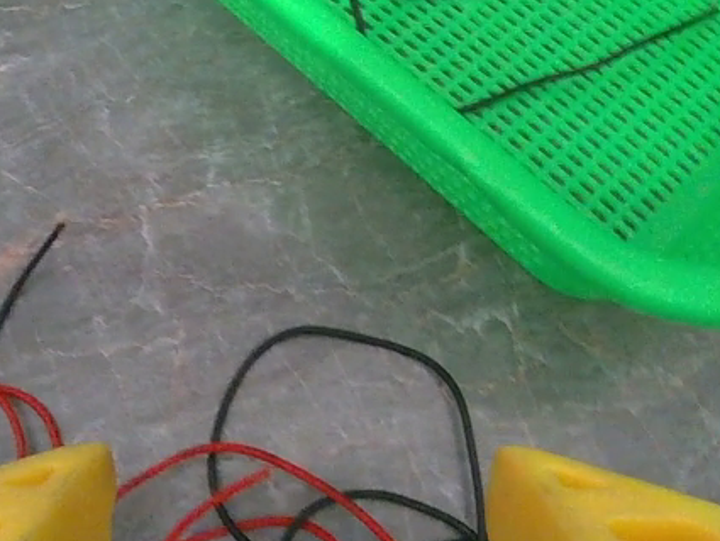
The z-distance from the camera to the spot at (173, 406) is 258 mm.
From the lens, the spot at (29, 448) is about 249 mm away.
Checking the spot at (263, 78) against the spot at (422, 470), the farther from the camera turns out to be the spot at (263, 78).
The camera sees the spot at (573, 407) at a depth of 267 mm.
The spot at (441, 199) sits 296 mm from the camera.
